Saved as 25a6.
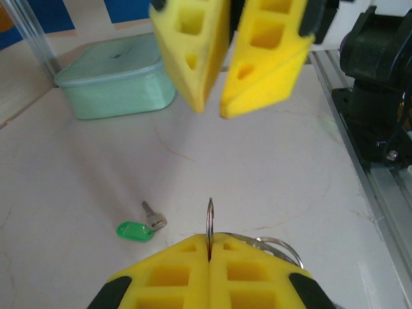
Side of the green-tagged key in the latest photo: left.
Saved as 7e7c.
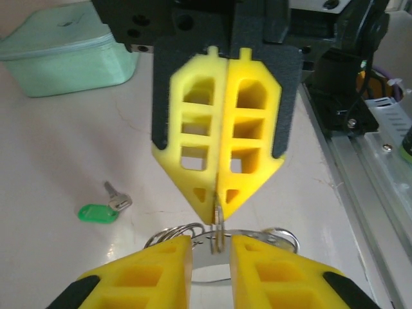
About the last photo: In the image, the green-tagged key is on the left.
